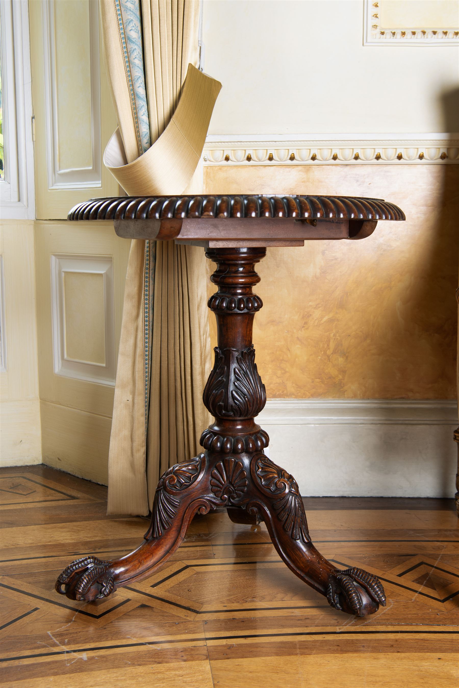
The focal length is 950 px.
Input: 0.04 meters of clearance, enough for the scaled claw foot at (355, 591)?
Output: nope
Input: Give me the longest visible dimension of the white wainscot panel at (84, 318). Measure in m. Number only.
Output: 0.34
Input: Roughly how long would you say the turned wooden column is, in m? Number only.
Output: 0.40
